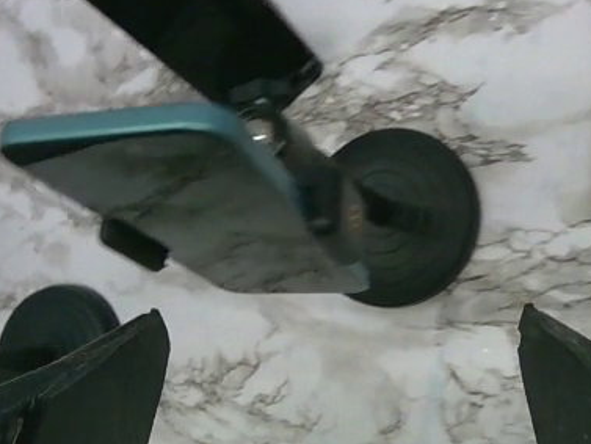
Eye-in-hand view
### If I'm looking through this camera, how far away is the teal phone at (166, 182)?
17.9 centimeters

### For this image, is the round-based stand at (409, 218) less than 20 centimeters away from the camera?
No

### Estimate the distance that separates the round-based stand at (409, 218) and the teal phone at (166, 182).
21.8 centimeters

